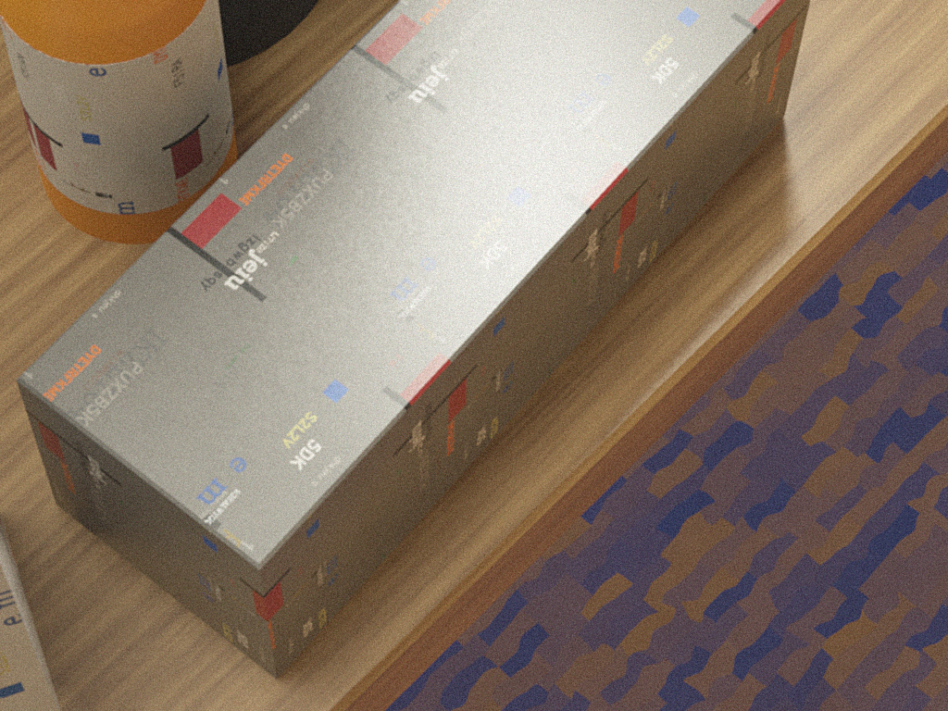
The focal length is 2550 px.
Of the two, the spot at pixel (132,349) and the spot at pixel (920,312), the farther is the spot at pixel (920,312).
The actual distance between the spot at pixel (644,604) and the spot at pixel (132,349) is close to 792 millimetres.
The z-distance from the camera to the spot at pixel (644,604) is 1316 millimetres.
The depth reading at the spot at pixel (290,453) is 541 millimetres.
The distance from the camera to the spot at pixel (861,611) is 1316 millimetres.
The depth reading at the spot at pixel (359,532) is 572 millimetres.
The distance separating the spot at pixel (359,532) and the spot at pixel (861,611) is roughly 783 millimetres.
